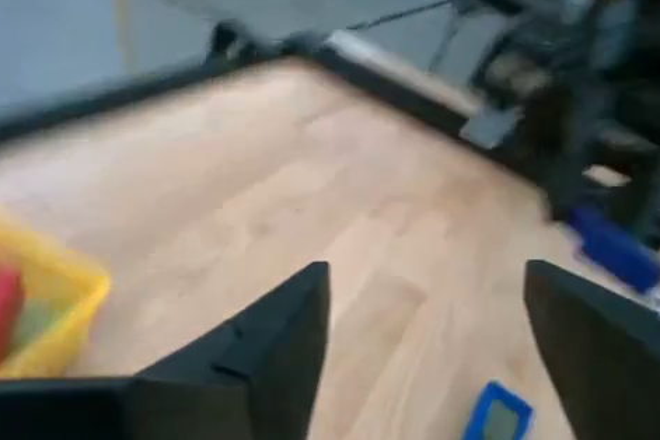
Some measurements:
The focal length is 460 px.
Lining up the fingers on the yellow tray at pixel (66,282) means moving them 18.5 cm to the left and 7.3 cm down.
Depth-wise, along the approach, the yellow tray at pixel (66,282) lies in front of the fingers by 11.9 cm.
